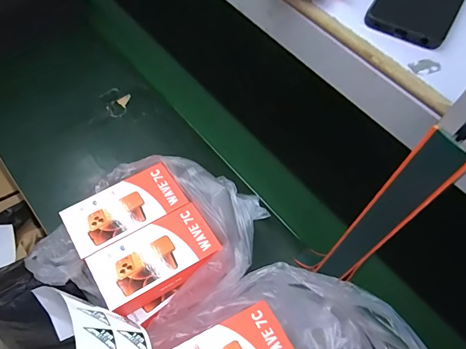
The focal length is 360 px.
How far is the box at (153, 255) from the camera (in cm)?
54.5
